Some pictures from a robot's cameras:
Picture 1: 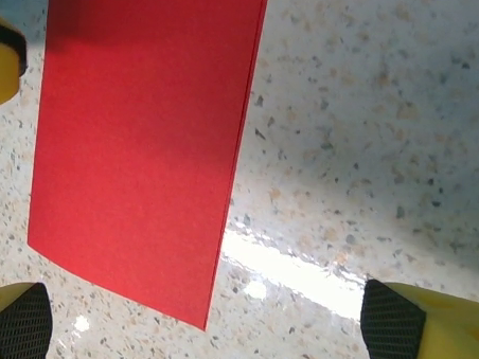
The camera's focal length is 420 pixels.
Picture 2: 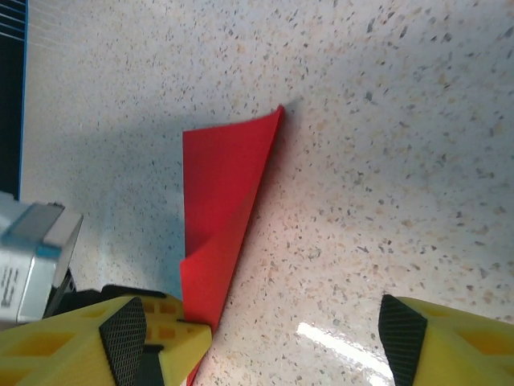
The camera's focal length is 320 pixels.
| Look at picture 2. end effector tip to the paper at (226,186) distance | 118 mm. |
